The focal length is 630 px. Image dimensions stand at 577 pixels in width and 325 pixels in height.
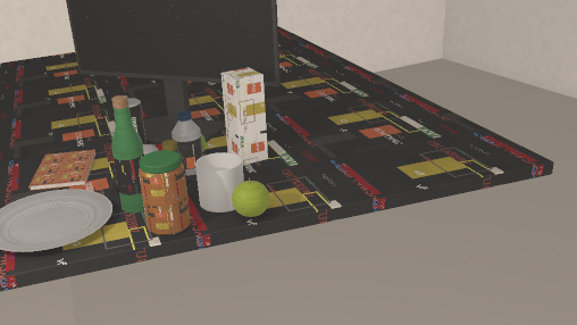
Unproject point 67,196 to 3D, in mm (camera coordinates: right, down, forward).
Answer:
(-465, 70, 1285)

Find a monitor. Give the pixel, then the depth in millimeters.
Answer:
[173, 5], 1487 millimeters

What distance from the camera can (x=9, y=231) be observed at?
1168 mm

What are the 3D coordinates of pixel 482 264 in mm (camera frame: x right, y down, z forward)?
(755, 404, 2614)

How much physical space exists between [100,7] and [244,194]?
72.4cm

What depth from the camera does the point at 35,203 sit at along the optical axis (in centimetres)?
126.1

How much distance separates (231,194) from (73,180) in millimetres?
397

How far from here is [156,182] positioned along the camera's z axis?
3.596ft

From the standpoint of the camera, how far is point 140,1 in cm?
151.8

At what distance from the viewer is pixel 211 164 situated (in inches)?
50.12

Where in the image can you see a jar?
[164,192]

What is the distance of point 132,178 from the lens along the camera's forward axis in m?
1.203

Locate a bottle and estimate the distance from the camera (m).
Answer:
(187, 141), 1.356 m

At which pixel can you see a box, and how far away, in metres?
(245,114), 1.384 metres

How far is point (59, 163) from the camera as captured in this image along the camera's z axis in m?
1.455

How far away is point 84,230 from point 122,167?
0.458 ft

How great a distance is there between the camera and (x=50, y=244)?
1.102m

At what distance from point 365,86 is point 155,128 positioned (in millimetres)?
644
